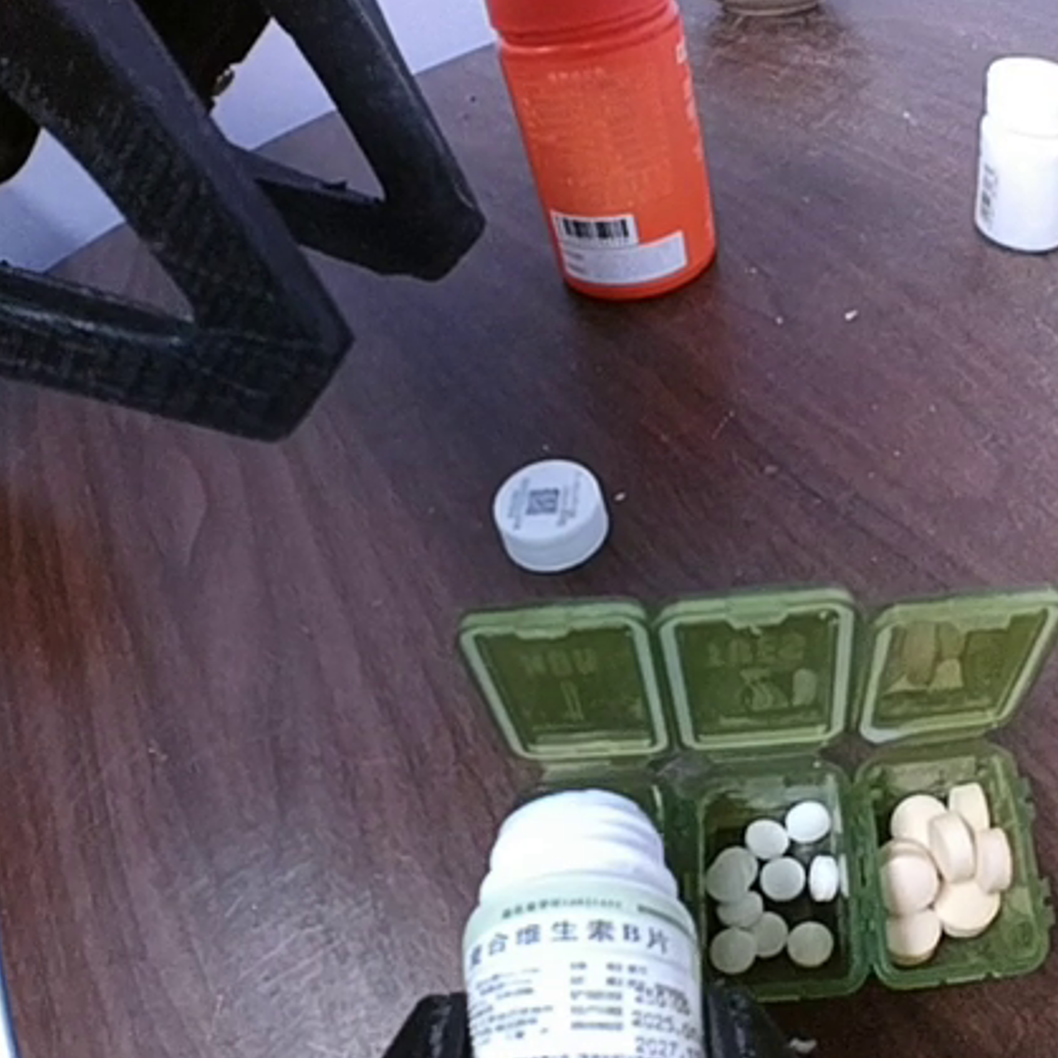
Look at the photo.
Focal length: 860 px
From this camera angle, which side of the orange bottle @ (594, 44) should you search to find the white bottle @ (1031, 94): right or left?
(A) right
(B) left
A
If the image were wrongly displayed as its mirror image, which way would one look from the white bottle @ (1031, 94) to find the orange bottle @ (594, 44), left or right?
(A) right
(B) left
A
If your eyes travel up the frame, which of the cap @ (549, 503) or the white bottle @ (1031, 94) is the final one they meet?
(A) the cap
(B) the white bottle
B
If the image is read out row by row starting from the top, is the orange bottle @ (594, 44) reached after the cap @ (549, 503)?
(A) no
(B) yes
A
